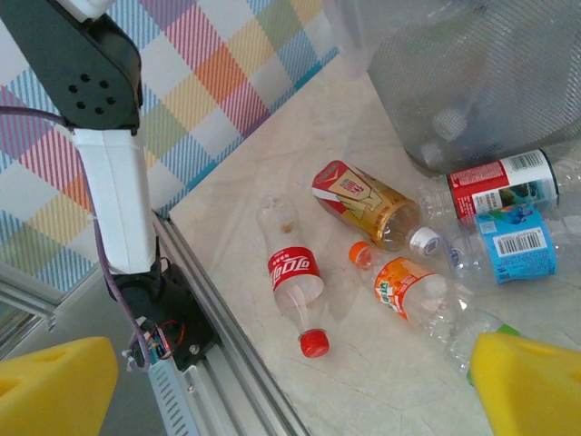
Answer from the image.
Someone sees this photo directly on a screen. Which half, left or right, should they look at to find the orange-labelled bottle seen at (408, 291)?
Right.
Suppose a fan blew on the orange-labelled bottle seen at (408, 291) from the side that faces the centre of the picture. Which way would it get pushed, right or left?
Right.
